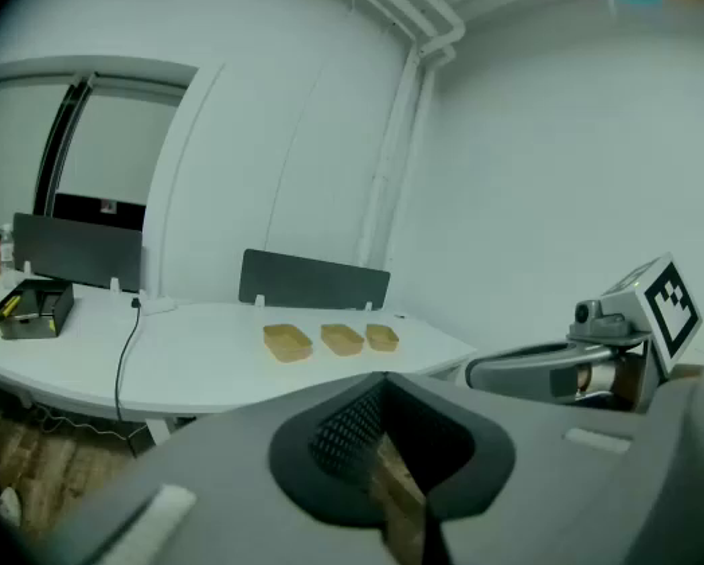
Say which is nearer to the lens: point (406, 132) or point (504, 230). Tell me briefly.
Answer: Measured from the camera, the closer of point (406, 132) and point (504, 230) is point (504, 230).
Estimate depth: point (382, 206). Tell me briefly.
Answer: In this image, the depth of point (382, 206) is roughly 1.210 metres.
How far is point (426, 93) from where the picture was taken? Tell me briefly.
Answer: Looking through the camera, point (426, 93) is about 1.106 metres away.
